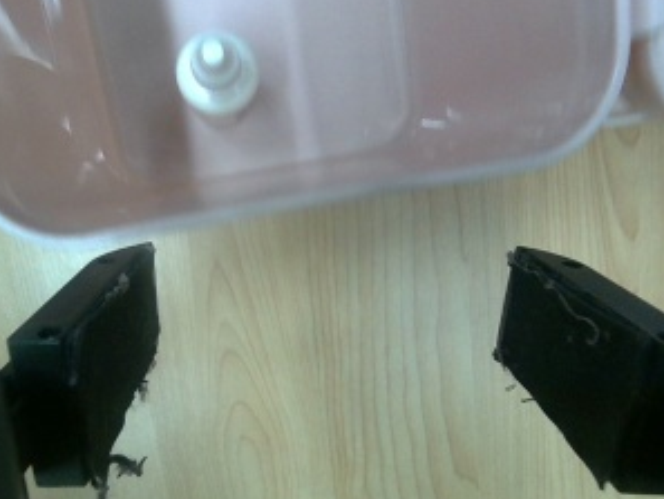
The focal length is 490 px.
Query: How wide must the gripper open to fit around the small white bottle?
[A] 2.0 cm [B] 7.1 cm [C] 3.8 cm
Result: C
